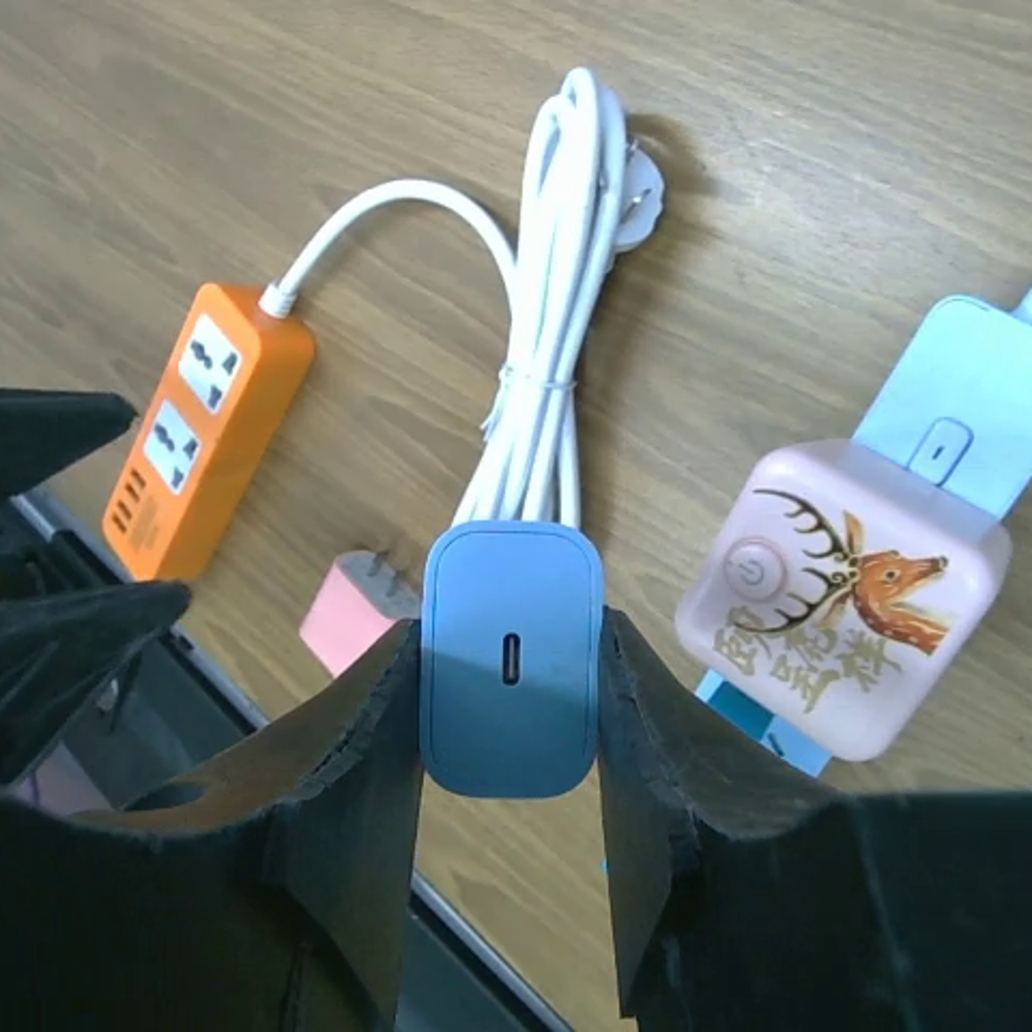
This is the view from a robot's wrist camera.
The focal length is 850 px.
Can you tell me if the orange power strip is too wide for a gripper that opens to 4.2 in?
A. No
B. Yes
A
Quick one: is the small adapter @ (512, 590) closer to the lens than the orange power strip, or farther?
A. farther
B. closer
B
Keeping the small adapter where it is, which way must the orange power strip be moved to reach it, right or left?
A. right
B. left
A
On the screen, to get to the orange power strip, which vertical direction does the small adapter need to take?
A. down
B. up
B
